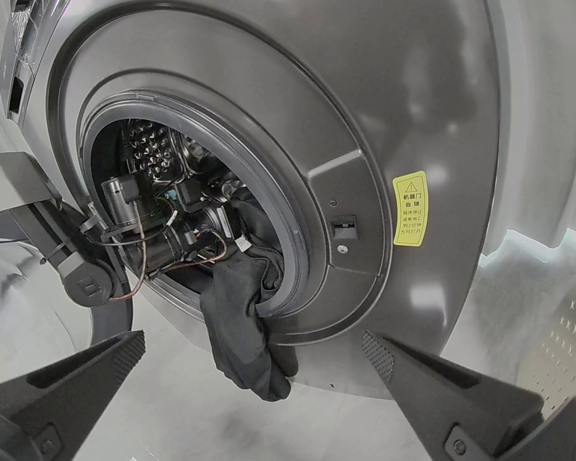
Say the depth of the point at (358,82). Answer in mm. 100
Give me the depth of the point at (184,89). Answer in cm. 13.4
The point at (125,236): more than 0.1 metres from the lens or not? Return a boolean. True
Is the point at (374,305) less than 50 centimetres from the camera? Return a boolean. True
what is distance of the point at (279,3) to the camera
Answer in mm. 81
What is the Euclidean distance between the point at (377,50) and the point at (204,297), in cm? 35.9
